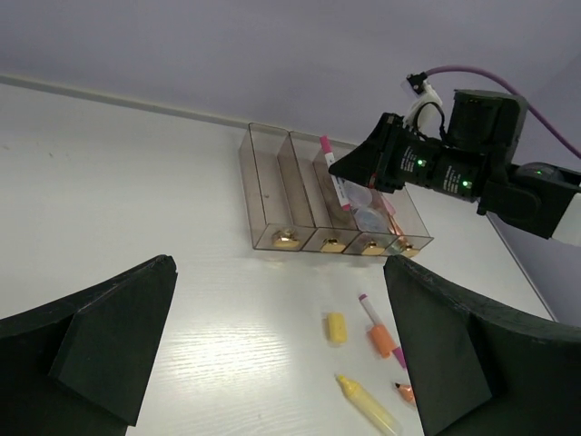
Give me the depth of the spot at pixel <280, 214>.
a: 141 millimetres
b: 594 millimetres
c: 69 millimetres
d: 290 millimetres

b: 594 millimetres

How far does the spot at pixel <192, 145> lie from the point of view of this shot?
a: 912 millimetres
b: 610 millimetres
c: 408 millimetres

b: 610 millimetres

From this vantage point, how far off is the spot at pixel <262, 244>?
a: 527 millimetres
b: 257 millimetres
c: 368 millimetres

a: 527 millimetres

Distance of the spot at pixel <405, 191> from the lens?
a: 1115 millimetres
b: 1801 millimetres
c: 691 millimetres
d: 2907 millimetres

c: 691 millimetres

Is the spot at pixel <375, 104> more than 1900 millimetres from where the picture was taken?
a: No
b: Yes

a: No

How far is it from the spot at pixel <375, 104> over to the spot at pixel <50, 165>?
a: 185 millimetres
b: 623 millimetres
c: 339 millimetres
d: 101 millimetres

b: 623 millimetres

Taking depth into account, what's the distance between the spot at pixel <280, 214> and the spot at pixel <405, 191>?
a: 93 millimetres
b: 156 millimetres
c: 55 millimetres
d: 262 millimetres

d: 262 millimetres

The spot at pixel <122, 124> — depth?
a: 572 millimetres
b: 1419 millimetres
c: 363 millimetres
d: 901 millimetres

a: 572 millimetres

